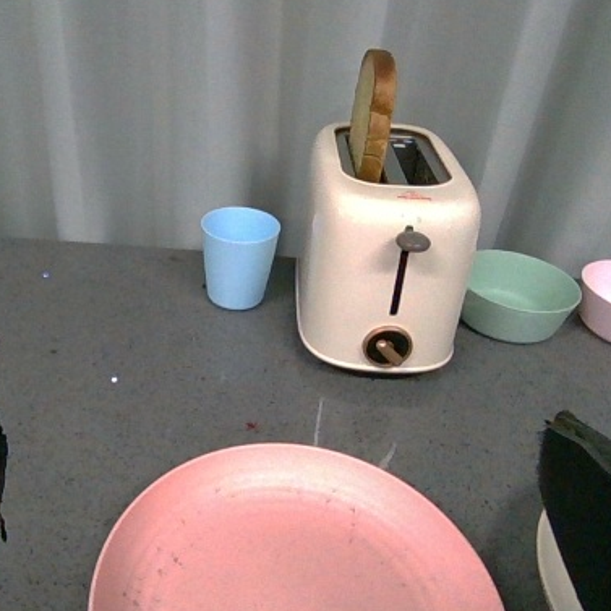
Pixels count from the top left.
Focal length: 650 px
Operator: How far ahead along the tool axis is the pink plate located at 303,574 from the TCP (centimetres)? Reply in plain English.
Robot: The remaining forward travel before the fingers are even with the pink plate located at 303,574 is 18.3 cm.
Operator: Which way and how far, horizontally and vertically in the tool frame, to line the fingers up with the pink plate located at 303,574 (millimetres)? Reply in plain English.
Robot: To line the gripper up with the pink plate located at 303,574 in its own frame, it should move 48 mm to the right and 278 mm down.
